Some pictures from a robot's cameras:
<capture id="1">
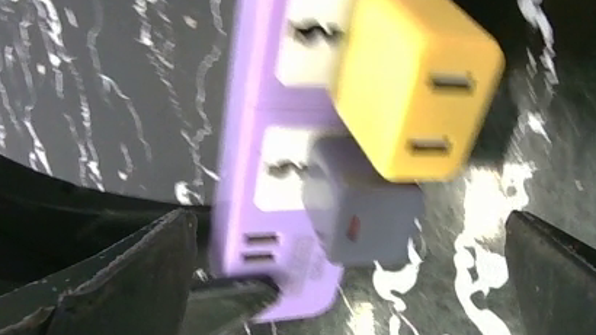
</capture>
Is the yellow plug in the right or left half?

right

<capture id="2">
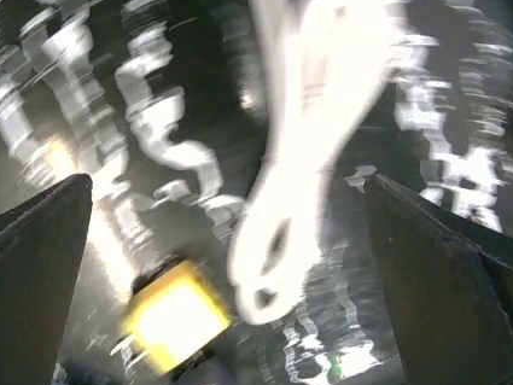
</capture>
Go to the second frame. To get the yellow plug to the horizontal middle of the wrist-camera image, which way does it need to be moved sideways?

right

